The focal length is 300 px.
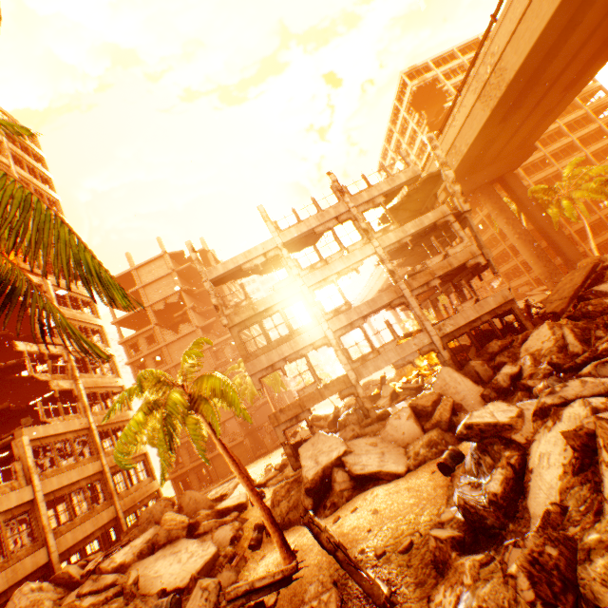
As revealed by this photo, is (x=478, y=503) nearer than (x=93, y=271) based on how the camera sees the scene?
No

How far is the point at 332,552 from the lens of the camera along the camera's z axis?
7.81m

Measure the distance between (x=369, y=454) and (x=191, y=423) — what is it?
7.29 m

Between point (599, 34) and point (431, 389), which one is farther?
point (599, 34)

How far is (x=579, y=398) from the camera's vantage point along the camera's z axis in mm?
6312

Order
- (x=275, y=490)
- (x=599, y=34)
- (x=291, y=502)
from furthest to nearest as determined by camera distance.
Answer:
1. (x=599, y=34)
2. (x=275, y=490)
3. (x=291, y=502)

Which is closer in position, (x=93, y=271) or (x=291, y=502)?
(x=93, y=271)

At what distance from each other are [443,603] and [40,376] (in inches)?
938

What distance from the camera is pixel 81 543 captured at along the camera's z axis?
54.7ft

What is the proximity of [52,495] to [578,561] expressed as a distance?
73.8 feet

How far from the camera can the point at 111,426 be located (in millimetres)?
23156

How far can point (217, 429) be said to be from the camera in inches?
424

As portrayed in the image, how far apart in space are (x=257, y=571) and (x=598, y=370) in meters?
12.7

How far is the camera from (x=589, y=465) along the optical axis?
196 inches

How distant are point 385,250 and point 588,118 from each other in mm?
54858

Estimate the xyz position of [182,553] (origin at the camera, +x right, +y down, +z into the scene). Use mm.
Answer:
(-5298, 10908, 13297)

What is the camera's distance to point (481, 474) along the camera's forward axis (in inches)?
313

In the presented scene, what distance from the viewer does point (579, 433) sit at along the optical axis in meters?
5.18

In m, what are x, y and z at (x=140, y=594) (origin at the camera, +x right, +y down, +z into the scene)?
(-6.22, 11.02, 11.55)

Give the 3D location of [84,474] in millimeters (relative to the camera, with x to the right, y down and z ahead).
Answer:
(-13587, 10535, 18781)

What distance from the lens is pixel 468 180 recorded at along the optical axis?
107 ft

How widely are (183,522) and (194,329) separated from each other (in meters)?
28.6

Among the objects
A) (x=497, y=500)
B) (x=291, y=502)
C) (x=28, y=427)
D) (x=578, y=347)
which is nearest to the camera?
(x=497, y=500)
